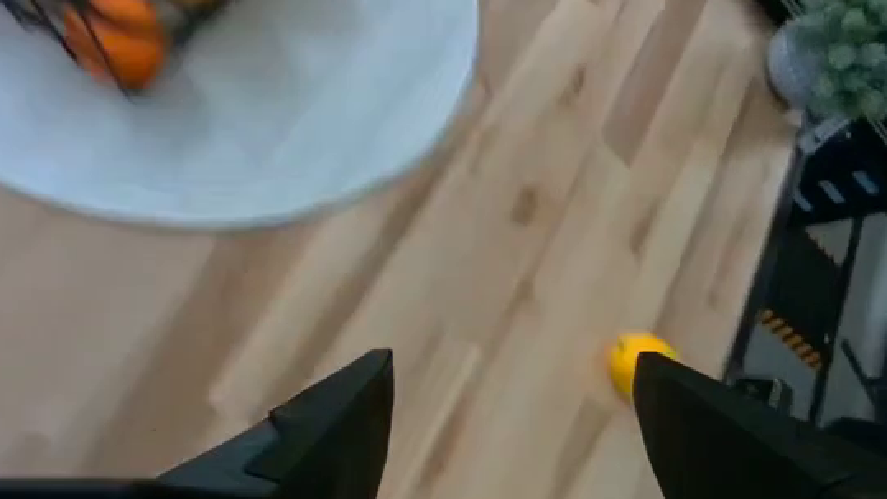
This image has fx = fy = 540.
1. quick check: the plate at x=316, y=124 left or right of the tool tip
Left for the plate at x=316, y=124.
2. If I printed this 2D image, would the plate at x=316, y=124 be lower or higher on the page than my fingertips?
In the 2D image, the plate at x=316, y=124 appears higher than the fingertips.
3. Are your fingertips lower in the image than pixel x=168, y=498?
No.
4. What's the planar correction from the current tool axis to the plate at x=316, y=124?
Move 10.8 cm left and 3.7 cm up.
